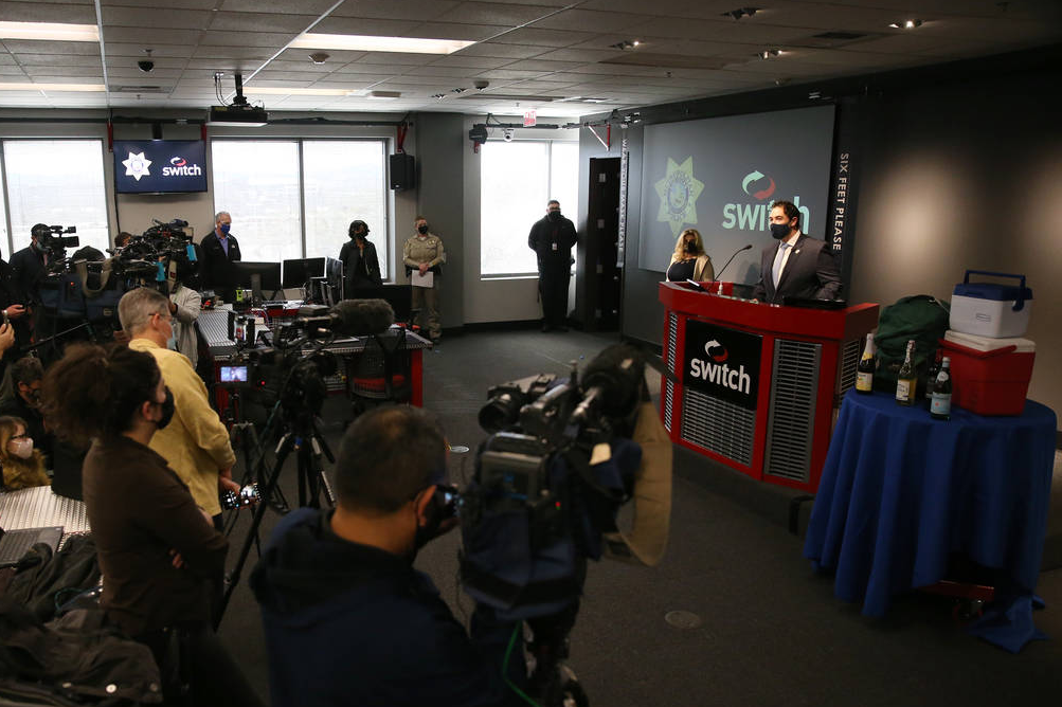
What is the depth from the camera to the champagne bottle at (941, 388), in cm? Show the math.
Edges: (944, 356), (940, 418)
True span parallel to the image plane ≈ 24.9 cm
Apparent span = √((944 - 940)² + (418 - 356)²) = 62 px
Focal length ≈ 810 px
Depth = focal length × true span / apparent span = 810 × 24.9 / 62 = 325.3 cm
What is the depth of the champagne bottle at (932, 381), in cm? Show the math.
Edges: (937, 353), (923, 402)
True span parallel to the image plane ≈ 21.5 cm
Apparent span = √((937 - 923)² + (402 - 353)²) = 51 px
Depth = focal length × true span / apparent span = 810 × 21.5 / 51 = 341.5 cm
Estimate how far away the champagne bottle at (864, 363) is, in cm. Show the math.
Edges: (871, 332), (862, 393)
True span parallel to the image plane ≈ 27.2 cm
Apparent span = √((871 - 862)² + (393 - 332)²) = 62 px
Depth = focal length × true span / apparent span = 810 × 27.2 / 62 = 355.4 cm
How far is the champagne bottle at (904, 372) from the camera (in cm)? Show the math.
Edges: (910, 339), (904, 405)
True span parallel to the image plane ≈ 27.9 cm
Apparent span = √((910 - 904)² + (405 - 339)²) = 66 px
Depth = focal length × true span / apparent span = 810 × 27.9 / 66 = 342.4 cm
